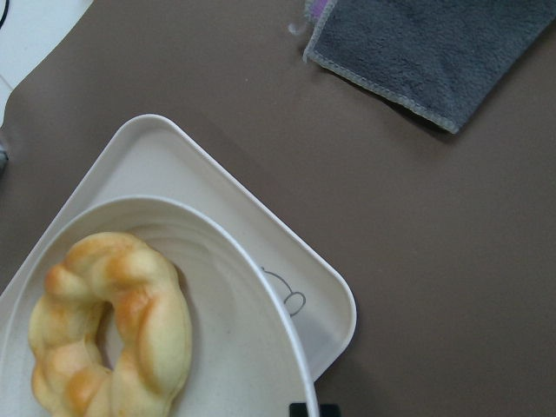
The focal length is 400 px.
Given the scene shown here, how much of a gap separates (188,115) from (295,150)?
8.7 cm

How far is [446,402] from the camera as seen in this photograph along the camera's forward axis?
24.5 centimetres

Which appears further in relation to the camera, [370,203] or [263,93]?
[263,93]

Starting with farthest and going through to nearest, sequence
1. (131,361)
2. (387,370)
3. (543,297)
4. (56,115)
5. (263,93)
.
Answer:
1. (56,115)
2. (263,93)
3. (387,370)
4. (543,297)
5. (131,361)

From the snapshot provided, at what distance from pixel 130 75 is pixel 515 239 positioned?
11.49 inches

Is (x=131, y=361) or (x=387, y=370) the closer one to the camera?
(x=131, y=361)

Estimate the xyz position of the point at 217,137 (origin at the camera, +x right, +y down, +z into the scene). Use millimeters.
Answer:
(-44, -50, 290)

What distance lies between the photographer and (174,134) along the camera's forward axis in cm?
29.8

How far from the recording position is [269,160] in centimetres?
27.9

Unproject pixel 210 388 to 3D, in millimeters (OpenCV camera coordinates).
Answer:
(-33, 88, 194)

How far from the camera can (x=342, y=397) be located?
0.862 feet

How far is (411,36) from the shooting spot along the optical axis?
0.247 metres

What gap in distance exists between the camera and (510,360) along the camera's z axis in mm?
236

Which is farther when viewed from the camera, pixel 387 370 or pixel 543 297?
pixel 387 370

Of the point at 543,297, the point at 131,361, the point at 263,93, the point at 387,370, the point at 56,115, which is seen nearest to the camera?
the point at 131,361

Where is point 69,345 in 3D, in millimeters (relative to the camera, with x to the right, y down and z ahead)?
(-107, 70, 204)

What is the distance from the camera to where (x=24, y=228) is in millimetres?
338

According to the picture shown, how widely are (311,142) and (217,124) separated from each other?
0.071 m

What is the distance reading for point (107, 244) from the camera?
7.74 inches

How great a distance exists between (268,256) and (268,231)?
1.7 cm

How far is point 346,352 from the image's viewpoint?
0.262 m

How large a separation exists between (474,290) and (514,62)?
5.45 inches

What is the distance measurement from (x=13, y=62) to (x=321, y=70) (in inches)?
10.59
